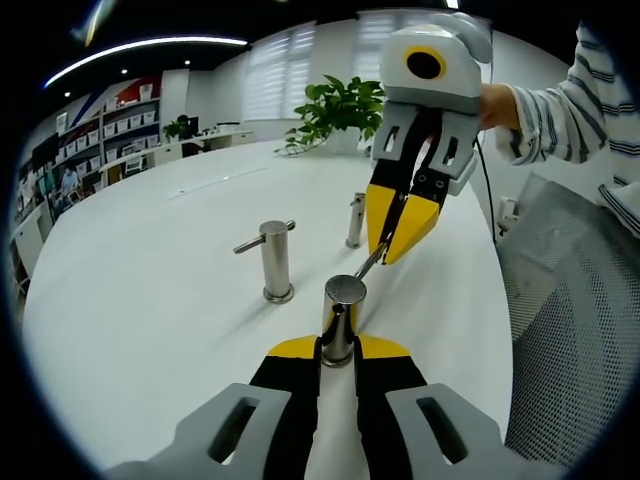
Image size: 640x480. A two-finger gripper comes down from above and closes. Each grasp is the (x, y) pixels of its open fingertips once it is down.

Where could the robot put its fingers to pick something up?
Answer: [[253, 261], [297, 266]]

